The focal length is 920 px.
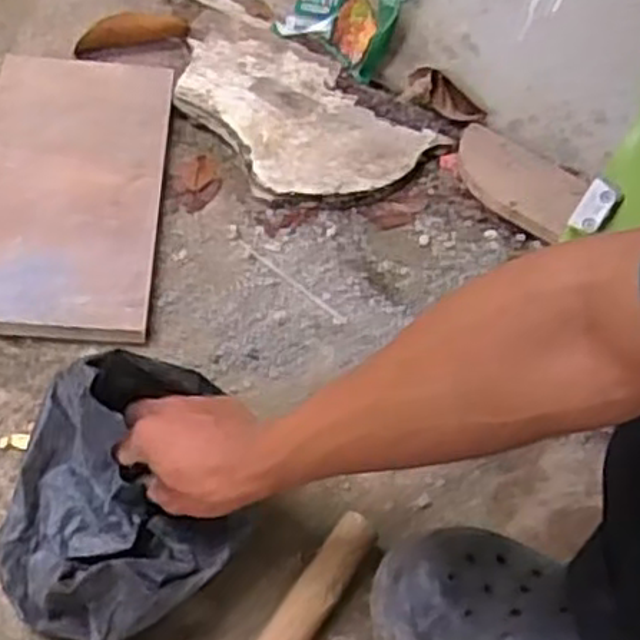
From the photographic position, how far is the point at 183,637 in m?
0.628

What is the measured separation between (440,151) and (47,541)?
546 millimetres

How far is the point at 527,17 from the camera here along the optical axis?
92.1 cm

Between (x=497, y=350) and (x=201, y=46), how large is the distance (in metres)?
0.680

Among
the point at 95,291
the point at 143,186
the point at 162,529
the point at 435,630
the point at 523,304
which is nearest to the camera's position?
the point at 523,304

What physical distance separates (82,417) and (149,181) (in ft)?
0.996

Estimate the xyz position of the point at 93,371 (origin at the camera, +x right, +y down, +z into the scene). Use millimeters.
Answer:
(-151, 34, 610)

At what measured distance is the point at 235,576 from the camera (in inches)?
25.61

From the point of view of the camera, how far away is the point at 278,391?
2.479 feet

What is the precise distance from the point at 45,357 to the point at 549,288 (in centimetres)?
47.8

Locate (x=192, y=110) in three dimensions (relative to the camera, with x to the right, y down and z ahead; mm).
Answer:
(-130, -213, 929)

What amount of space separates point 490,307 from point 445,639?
9.66 inches

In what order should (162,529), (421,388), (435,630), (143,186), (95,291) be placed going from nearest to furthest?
(421,388) → (435,630) → (162,529) → (95,291) → (143,186)

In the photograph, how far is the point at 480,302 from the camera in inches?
16.57

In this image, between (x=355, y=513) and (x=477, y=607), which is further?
(x=355, y=513)

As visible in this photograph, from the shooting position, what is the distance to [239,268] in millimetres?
826

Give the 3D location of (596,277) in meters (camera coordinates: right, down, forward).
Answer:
(0.113, -0.018, 0.385)

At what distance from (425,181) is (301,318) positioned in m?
0.220

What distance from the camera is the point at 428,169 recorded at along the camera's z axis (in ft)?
3.033

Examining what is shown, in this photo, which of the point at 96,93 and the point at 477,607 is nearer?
the point at 477,607

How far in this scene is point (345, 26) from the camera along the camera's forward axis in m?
1.007

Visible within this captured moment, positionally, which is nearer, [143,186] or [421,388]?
[421,388]

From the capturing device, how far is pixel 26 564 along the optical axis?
606 mm
